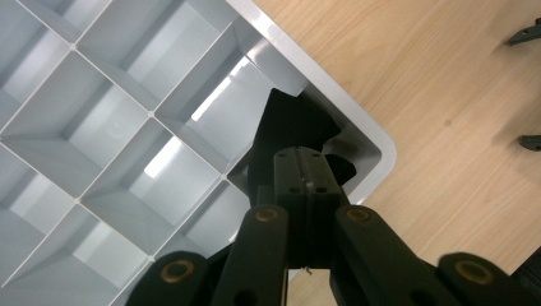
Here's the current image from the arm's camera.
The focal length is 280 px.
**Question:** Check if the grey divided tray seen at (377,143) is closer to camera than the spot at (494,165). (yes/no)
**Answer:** Yes.

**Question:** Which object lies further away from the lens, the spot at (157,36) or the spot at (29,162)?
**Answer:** The spot at (157,36).

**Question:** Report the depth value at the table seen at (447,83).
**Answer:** 234 mm.

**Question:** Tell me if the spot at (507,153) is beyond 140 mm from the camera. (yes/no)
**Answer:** Yes.

